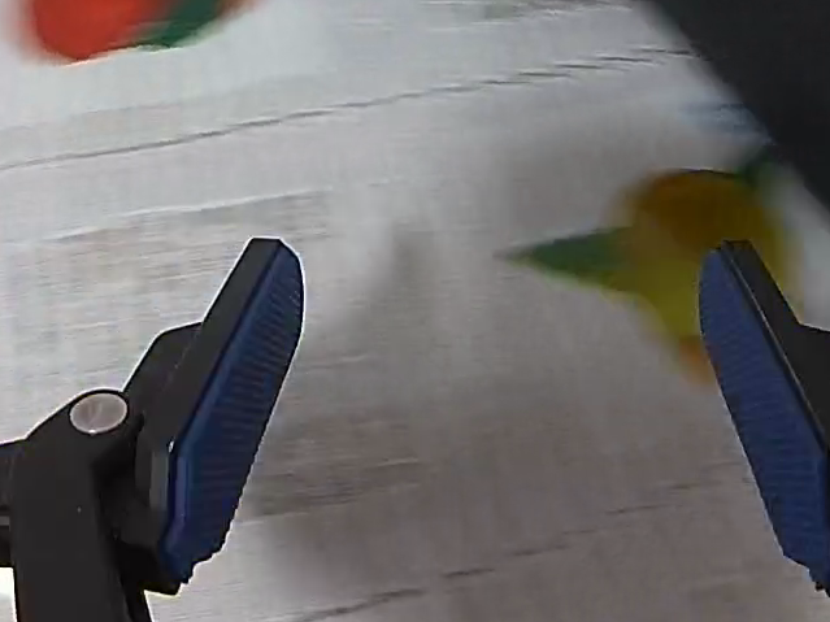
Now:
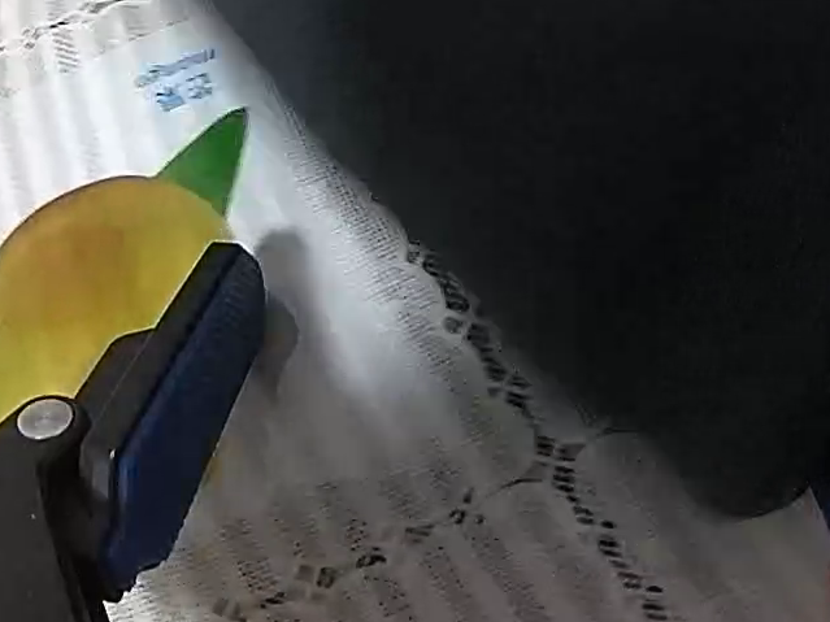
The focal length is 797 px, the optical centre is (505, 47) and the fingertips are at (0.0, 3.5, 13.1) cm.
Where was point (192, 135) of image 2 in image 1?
[752, 154]
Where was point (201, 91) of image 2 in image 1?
[746, 128]
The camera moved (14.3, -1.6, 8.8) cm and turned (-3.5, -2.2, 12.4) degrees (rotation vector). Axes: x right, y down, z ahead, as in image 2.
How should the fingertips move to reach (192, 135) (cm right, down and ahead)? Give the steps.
In image 1: (752, 154)
Lens distortion: large, but it mostly cancels out here
Without the rotation = (752, 154) rotated by (3.5, 2.2, -12.4) degrees = (797, 47)
Disparity in x = 797 - 192 = 605 px
Pixels from centre = 797 - 505 = 292 px
Depth = (focal length · move right - pixels from centre · move ahead) / disparity = (797 · 14.3 - 292 · 8.8) / 605 = (11397.1 - 2569.6) / 605 = 8827.5 / 605 = 14.6 cm
Right of the camera ≈ -6.1 cm
Down from the camera ≈ 1.7 cm
From the fingertips = (right, down, depth) - fingertips = (-6.1, 1.7, 14.6) - (0.0, 3.5, 13.1) = (-6.1, -1.8, 1.5) cm
If I closed now, would that point be between the fingertips? no
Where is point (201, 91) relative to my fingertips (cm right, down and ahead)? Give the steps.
In image 1: (746, 128)
Lens distortion: small
Without the rotation = (746, 128) rotated by (3.5, 2.2, -12.4) degrees = (786, 23)
Disparity in x = 786 - 201 = 585 px
Pixels from centre = 786 - 505 = 281 px
Depth = (focal length · move right - pixels from centre · move ahead) / disparity = (797 · 14.3 - 281 · 8.8) / 585 = (11397.1 - 2472.8) / 585 = 8924.3 / 585 = 15.3 cm
Right of the camera ≈ -6.1 cm
Down from the camera ≈ 0.9 cm
From the fingertips = (right, down, depth) - fingertips = (-6.1, 0.9, 15.3) - (0.0, 3.5, 13.1) = (-6.1, -2.6, 2.2) cm
If I closed now, would that point be between the fingertips? no
